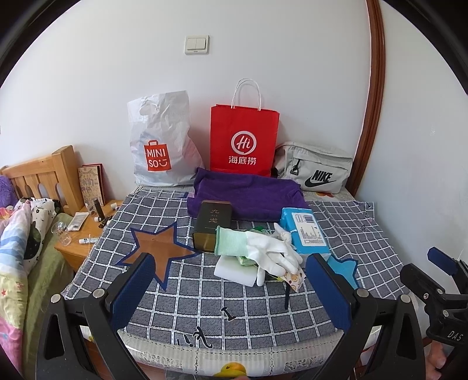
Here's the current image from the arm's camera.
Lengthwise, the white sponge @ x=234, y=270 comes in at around 8.1 cm.
